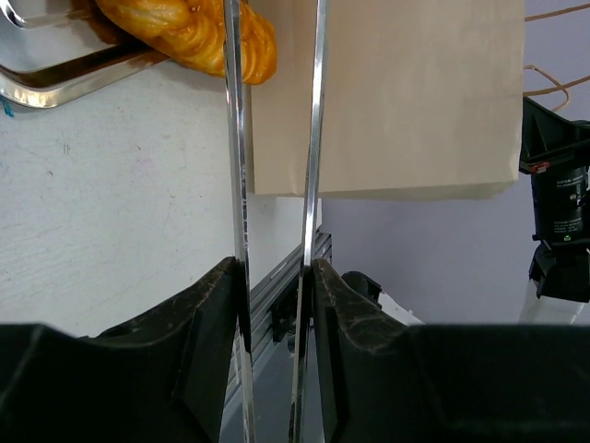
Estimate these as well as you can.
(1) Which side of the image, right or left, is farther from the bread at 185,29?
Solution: right
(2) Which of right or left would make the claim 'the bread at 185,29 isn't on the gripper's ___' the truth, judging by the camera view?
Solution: right
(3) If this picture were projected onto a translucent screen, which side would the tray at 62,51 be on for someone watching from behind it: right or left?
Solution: right
